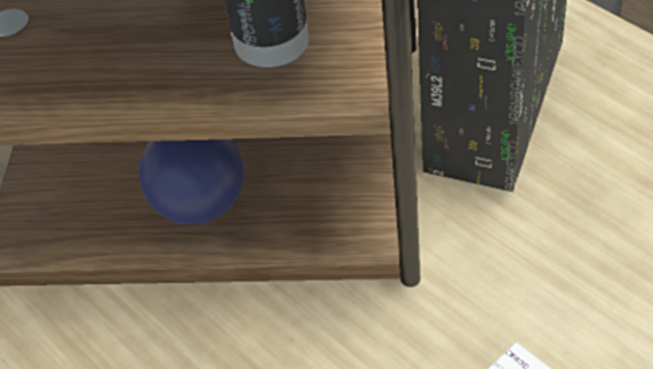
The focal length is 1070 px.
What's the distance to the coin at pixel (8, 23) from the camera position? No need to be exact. 0.63 meters
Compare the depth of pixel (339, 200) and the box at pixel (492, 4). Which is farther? pixel (339, 200)
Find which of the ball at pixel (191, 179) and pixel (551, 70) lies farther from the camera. pixel (551, 70)
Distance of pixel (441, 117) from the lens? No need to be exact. 0.68 meters
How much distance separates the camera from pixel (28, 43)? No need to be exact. 0.62 meters
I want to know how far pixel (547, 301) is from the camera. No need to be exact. 0.66 meters
